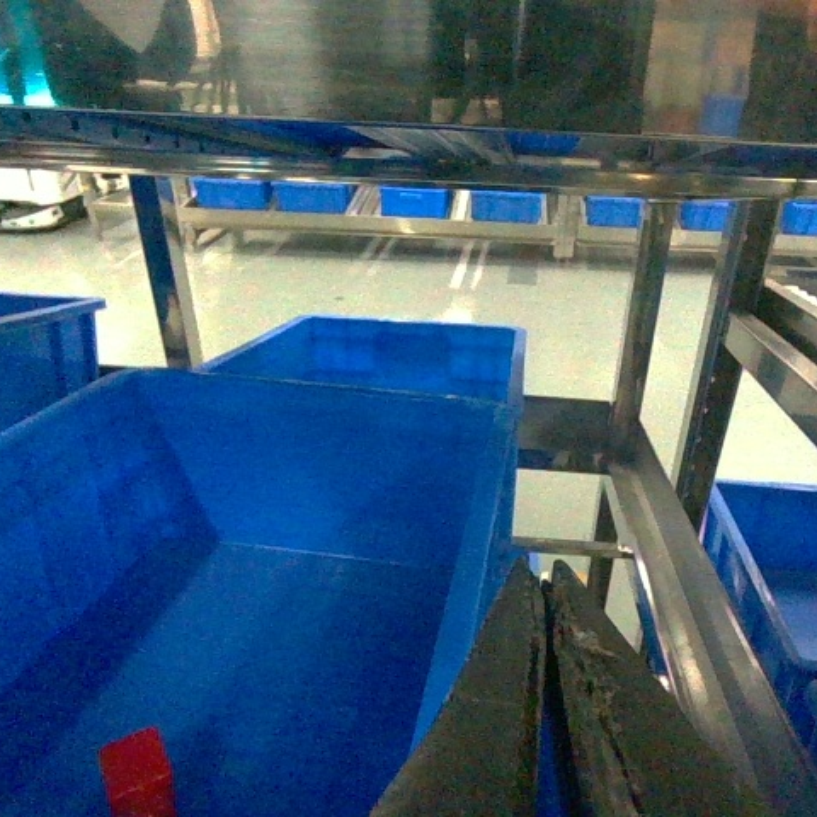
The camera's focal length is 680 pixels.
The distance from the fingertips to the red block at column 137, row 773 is 35.6 centimeters.
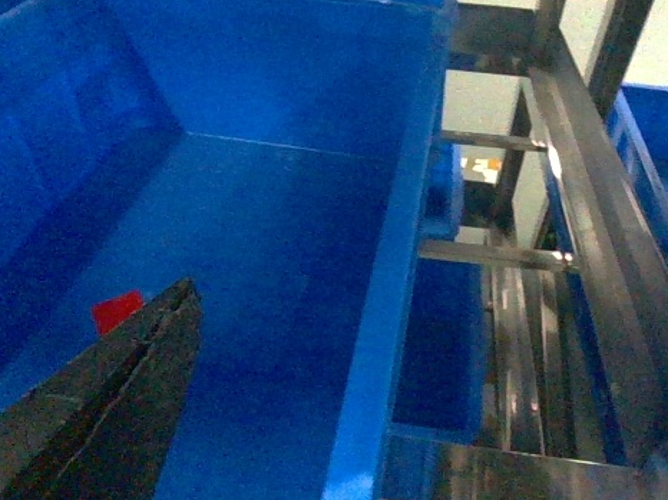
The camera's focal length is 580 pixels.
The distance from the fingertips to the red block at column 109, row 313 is 34.0 centimeters.
